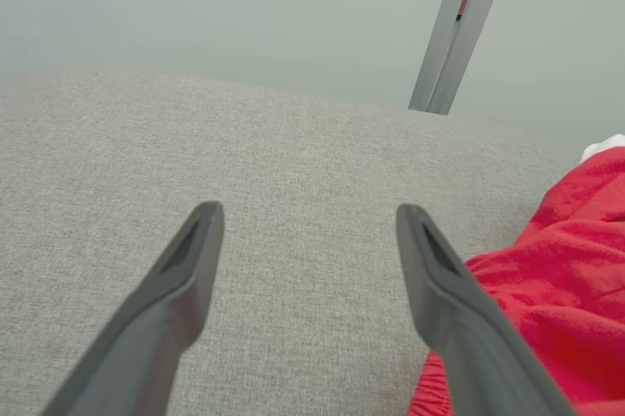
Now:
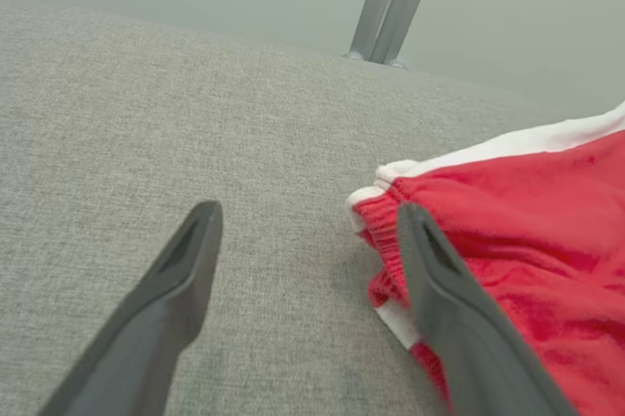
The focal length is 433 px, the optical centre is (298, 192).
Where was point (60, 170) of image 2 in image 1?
[256, 169]
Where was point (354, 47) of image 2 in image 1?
[410, 107]
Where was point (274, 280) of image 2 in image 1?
[393, 229]
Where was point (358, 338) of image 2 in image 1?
hidden
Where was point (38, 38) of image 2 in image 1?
[215, 96]
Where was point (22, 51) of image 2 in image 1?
[208, 103]
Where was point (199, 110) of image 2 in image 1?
[327, 138]
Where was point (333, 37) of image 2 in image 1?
[394, 97]
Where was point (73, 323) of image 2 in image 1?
[287, 242]
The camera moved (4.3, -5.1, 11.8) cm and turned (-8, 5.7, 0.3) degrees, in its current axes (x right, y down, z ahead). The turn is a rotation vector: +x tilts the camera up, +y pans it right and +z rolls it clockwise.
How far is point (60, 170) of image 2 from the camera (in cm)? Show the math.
Match in image 1: (256, 169)
Lens distortion: small
With the camera's turn undone = (256, 169) rotated by (8, -5.7, -0.3) degrees = (210, 107)
Shift in x = 210 − 60 = 150 px
Pixels from centre = 210 − 298 = -88 px
Depth = (focal length × move right − pixels from centre × move ahead) / shift = (433 × 4.3 − (-88) × 11.8) / 150 = (1861.9 − (-1038.4)) / 150 = 2900.3 / 150 = 19.3 cm
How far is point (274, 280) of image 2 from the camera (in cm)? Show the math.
Match in image 1: (393, 229)
Lens distortion: small
With the camera's turn undone = (393, 229) rotated by (8, -5.7, -0.3) degrees = (348, 168)
Shift in y = 168 − 280 = -112 px
Pixels from centre = 168 − 192 = -24 px
Depth = (focal length × move down − pixels from centre × move ahead) / shift = (433 × (-5.1) − (-24) × 11.8) / (-112) = (-2208.3 − (-283.2)) / (-112) = -1925.1 / (-112) = 17.2 cm
